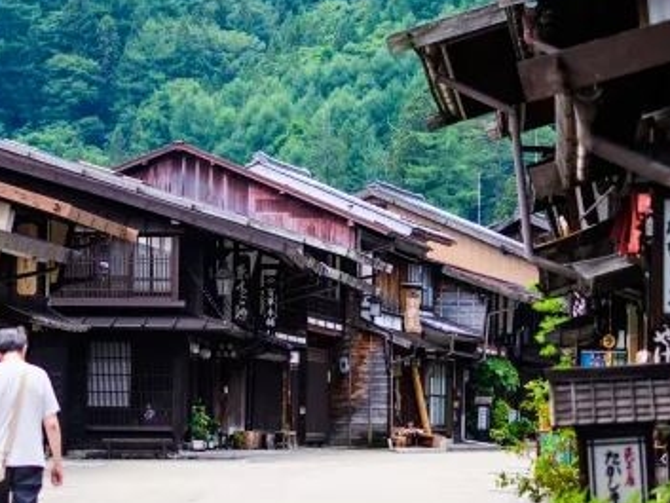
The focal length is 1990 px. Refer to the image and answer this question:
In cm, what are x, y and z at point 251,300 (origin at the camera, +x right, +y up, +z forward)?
(-200, -118, 4764)

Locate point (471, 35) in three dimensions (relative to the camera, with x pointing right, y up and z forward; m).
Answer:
(0.98, 1.55, 14.27)

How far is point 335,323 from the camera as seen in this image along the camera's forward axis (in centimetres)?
5722

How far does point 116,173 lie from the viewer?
50329 millimetres

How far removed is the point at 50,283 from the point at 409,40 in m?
25.3

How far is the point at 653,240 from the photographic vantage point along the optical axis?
11050mm

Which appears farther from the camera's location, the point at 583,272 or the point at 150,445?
the point at 150,445

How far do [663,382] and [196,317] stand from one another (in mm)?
32979

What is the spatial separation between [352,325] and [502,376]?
39.0ft

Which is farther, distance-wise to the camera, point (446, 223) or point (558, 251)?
point (446, 223)

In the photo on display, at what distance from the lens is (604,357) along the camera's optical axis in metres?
21.0

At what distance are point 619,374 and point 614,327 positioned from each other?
37.8 ft

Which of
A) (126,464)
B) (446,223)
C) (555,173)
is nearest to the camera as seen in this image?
(555,173)

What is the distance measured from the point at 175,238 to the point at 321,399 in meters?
14.8

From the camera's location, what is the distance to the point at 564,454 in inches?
586

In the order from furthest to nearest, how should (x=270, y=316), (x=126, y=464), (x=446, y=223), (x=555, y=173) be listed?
(x=446, y=223) > (x=270, y=316) > (x=126, y=464) > (x=555, y=173)

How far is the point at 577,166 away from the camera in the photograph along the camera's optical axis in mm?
10252

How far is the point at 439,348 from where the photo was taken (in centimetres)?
6137

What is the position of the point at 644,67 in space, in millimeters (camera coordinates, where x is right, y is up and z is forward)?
(1283, 764, 8323)

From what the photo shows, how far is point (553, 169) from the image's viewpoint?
13.9 meters

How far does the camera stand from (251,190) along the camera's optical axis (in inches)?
2199

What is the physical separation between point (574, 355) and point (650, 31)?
15.5 metres
